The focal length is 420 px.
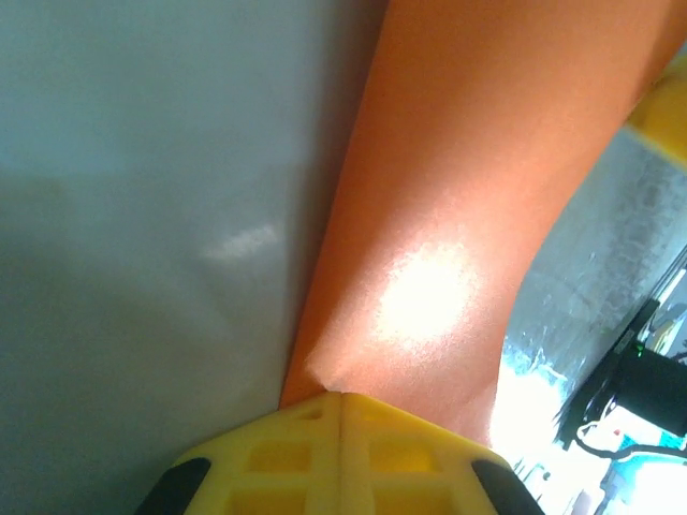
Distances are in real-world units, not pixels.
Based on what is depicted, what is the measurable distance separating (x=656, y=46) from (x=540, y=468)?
0.332m

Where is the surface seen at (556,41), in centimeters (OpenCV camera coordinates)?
(4.8, -4.8, 9.1)

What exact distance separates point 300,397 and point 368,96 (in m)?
0.056

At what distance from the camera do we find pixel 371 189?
7.2 cm

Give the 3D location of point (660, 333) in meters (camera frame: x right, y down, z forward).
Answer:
(0.383, 0.085, 0.493)

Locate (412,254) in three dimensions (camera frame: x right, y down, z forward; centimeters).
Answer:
(1.6, -0.1, 9.0)

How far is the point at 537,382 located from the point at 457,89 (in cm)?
19.6

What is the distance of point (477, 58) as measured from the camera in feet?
0.249

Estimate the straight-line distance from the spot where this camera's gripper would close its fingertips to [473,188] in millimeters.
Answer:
59

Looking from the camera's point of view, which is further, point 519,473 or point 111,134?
point 519,473

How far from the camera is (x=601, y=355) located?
35.6cm

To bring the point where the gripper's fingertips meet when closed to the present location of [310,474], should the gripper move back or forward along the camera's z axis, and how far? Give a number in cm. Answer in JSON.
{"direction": "back", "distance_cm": 3.3}

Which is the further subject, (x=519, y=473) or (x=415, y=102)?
(x=519, y=473)

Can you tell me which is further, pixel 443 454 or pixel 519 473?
pixel 519 473

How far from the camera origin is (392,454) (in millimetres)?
72

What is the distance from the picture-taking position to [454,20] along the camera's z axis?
6.8 cm

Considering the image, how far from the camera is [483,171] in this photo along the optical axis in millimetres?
95

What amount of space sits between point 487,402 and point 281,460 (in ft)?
0.427

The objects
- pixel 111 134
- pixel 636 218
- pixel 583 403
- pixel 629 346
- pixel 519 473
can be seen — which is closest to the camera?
pixel 111 134

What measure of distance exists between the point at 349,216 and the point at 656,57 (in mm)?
115

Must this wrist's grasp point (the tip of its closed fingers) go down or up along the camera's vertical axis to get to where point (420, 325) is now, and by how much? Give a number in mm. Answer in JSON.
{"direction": "up", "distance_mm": 18}

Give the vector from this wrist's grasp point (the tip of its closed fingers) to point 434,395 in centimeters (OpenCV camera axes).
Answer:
(3.0, 0.8, 3.8)

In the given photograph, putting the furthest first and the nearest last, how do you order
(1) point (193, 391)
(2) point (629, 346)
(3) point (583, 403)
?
(2) point (629, 346) → (3) point (583, 403) → (1) point (193, 391)

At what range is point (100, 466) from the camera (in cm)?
5.8

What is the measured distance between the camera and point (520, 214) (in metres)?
0.120

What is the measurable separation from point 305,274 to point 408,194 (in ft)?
0.082

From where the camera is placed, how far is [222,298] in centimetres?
6.2
